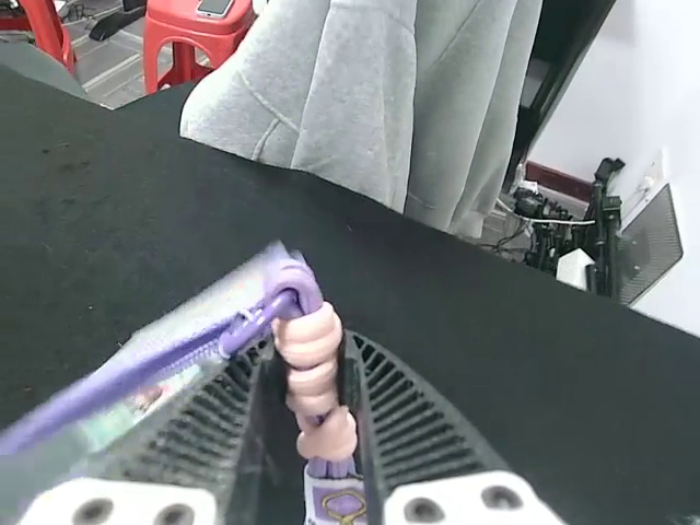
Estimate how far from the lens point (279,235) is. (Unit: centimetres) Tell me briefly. From the viewpoint of this photo, point (279,235) is 43.0 cm away.
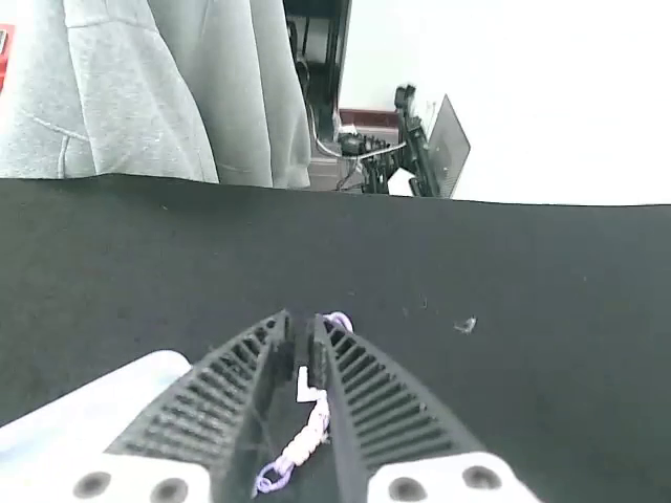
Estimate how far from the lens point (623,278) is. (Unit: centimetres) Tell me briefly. From the viewpoint of this photo, point (623,278) is 47.2 cm away.
